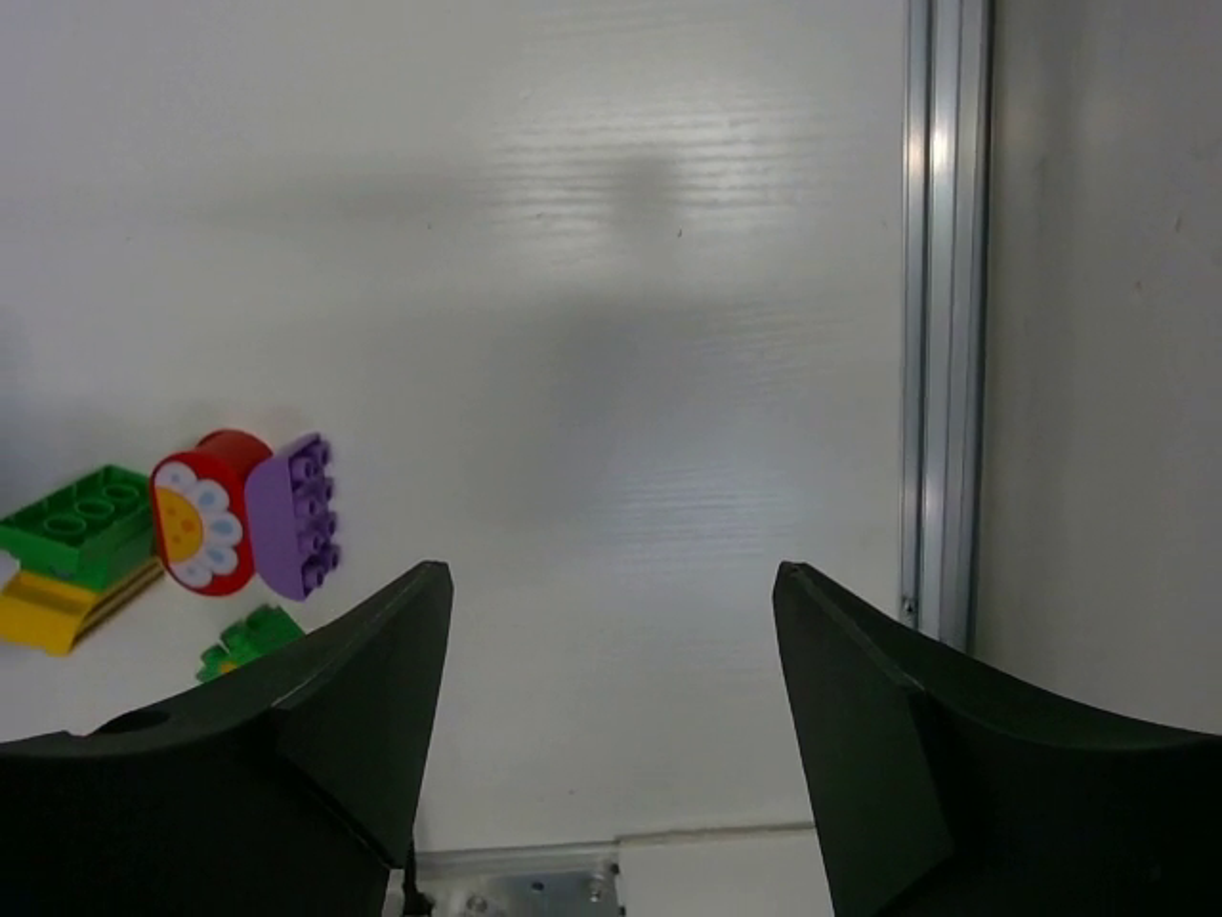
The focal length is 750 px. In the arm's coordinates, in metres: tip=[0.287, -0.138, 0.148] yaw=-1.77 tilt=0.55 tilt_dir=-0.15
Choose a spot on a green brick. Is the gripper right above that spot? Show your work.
Green brick: pixel (83, 535)
Spot straight below the gripper: (627, 398)
Offset right in the image ≈ -0.202 m
Offset up in the image ≈ -0.042 m
Image right, in the arm's axes = (cos(yaw), sin(yaw)) = (cos(-1.77), sin(-1.77)) = (-0.198, -0.980)
Image up, in the arm's axes = (-sin(yaw), cos(yaw)) = (0.980, -0.198)
Move = offset right * image right + offset up * image up = -0.202 * (-0.198, -0.980) + (-0.042) * (0.980, -0.198) = (-0.001, 0.206) m
Target = tip + move = (0.287, -0.138) + (-0.001, 0.206) = (0.286, 0.068) m
Length of the move = sqrt((-0.001)^2 + 0.206^2) = 0.206 m
Lined up (within 0.02 m)? 0.206 >= 0.02, so no
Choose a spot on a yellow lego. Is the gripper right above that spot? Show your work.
Yellow lego: pixel (48, 612)
Spot straight below the gripper: (627, 398)
Offset right in the image ≈ -0.216 m
Offset up in the image ≈ -0.070 m
Image right, in the arm's axes = (cos(yaw), sin(yaw)) = (cos(-1.77), sin(-1.77)) = (-0.198, -0.980)
Image up, in the arm's axes = (-sin(yaw), cos(yaw)) = (0.980, -0.198)
Move = offset right * image right + offset up * image up = -0.216 * (-0.198, -0.980) + (-0.070) * (0.980, -0.198) = (-0.026, 0.226) m
Target = tip + move = (0.287, -0.138) + (-0.026, 0.226) = (0.261, 0.088) m
Length of the move = sqrt((-0.026)^2 + 0.226^2) = 0.227 m
Lined up (within 0.02 m)? 0.227 >= 0.02, so no
